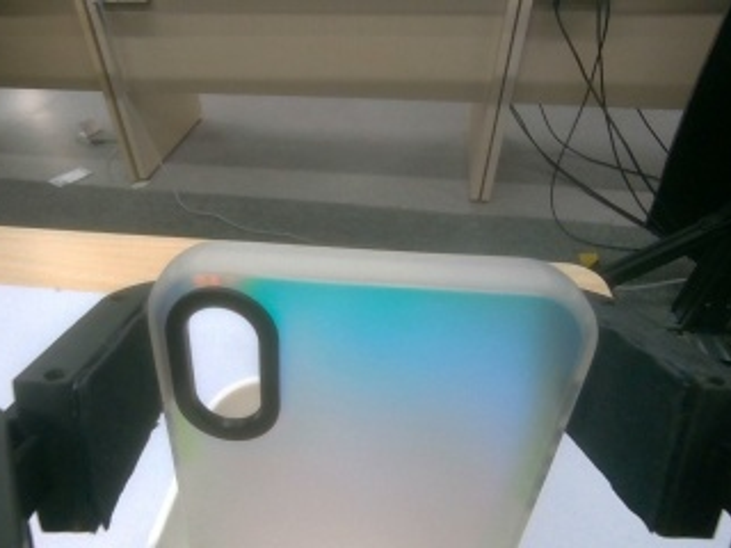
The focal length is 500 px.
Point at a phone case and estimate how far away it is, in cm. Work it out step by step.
Position in the image: (423, 348)
Edge pixels: (163, 395), (576, 395)
Span in the image = 576 - 163 = 413 px
Actual span ~ 6.5 cm
Distance from the camera = focal length * actual span / span in the image = 500 * 6.5 / 413 = 7.9 cm
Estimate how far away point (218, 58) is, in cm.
149.8
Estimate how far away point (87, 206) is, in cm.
170.9
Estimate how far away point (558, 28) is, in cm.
126.1
